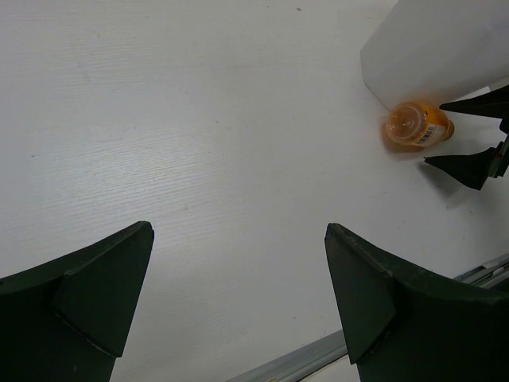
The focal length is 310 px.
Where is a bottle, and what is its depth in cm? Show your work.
Pixel: (417, 123)
Edge pixels: (386, 124), (452, 124)
Size in pixels = 452 − 386 = 66 px
True size ≈ 9.8 cm
Distance = focal length × true size ÷ size in pixels = 310 × 9.8 ÷ 66 = 46.0 cm
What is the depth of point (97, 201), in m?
0.341
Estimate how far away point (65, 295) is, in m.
0.082
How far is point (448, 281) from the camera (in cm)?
8.0
